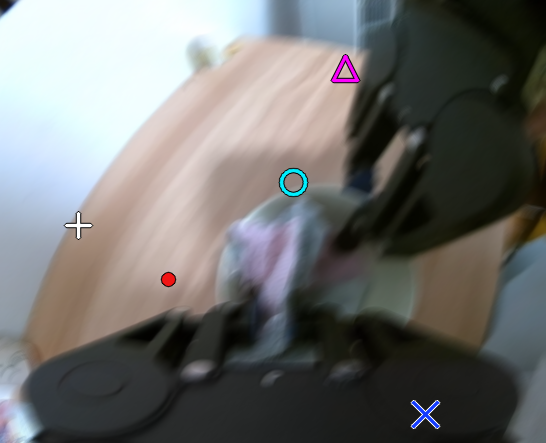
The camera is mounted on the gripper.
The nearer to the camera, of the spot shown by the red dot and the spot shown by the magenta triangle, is the spot shown by the red dot.
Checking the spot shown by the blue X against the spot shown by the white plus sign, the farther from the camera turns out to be the spot shown by the white plus sign.
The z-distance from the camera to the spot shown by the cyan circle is 26 centimetres.
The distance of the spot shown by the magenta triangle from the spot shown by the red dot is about 38 centimetres.
